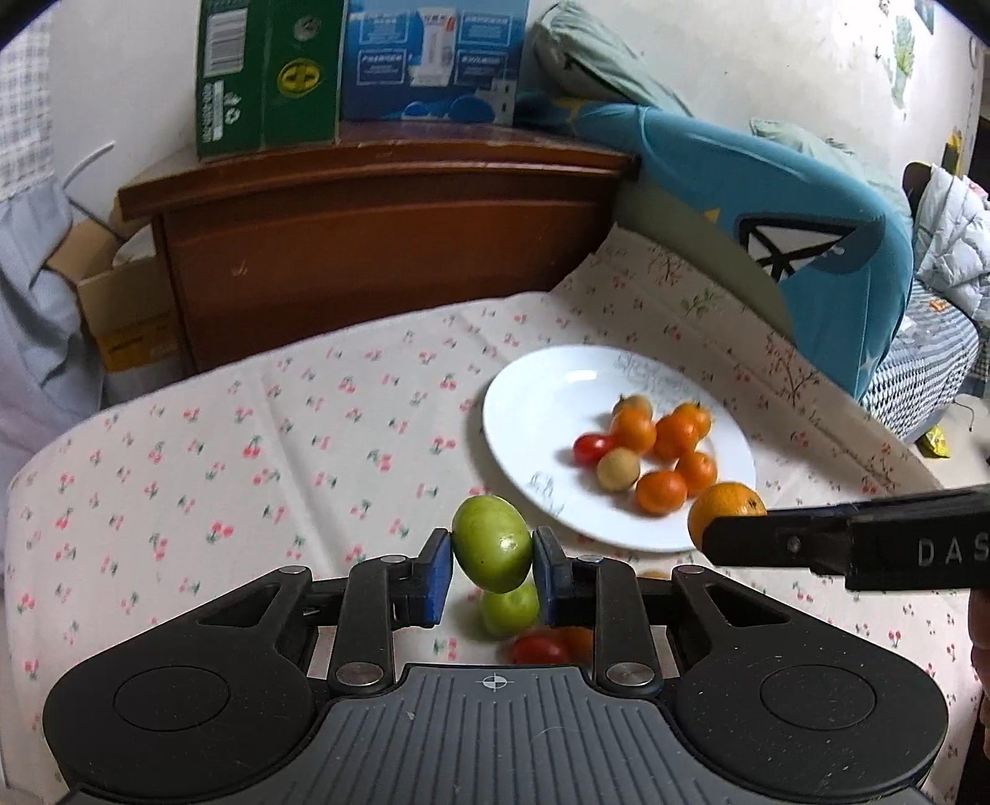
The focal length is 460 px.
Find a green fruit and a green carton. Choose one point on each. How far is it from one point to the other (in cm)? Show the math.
Green fruit: at (493, 540), depth ≈ 14.1 cm
Green carton: at (297, 65), depth ≈ 23.7 cm
Offset in the image plane ≈ 33.2 cm
Depth offset = 23.7 - 14.1 = 9.6 cm
Straight-line distance = √(offset in the image plane² + depth offset²) = √(33.2² + 9.6²) = 34.6 cm
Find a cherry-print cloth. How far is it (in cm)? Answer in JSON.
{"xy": [325, 454], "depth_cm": 28.2}
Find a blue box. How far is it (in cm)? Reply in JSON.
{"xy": [417, 60], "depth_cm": 45.2}
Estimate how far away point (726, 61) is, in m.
0.726
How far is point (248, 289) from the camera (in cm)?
34.9
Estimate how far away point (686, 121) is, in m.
0.359
